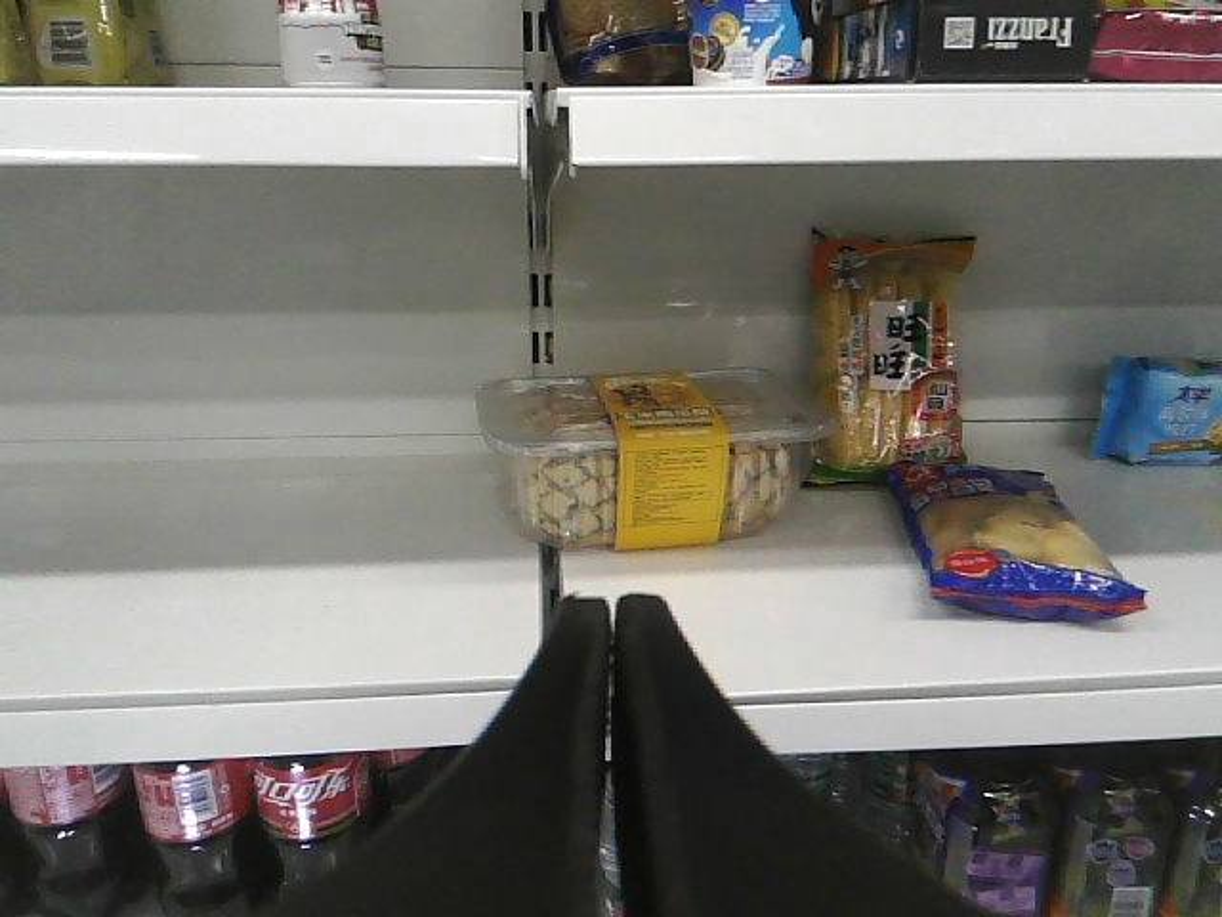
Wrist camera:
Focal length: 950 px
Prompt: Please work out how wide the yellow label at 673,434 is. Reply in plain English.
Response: Maybe 2.8 inches.

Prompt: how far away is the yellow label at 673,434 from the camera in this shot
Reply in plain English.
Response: Its depth is about 23.7 inches.

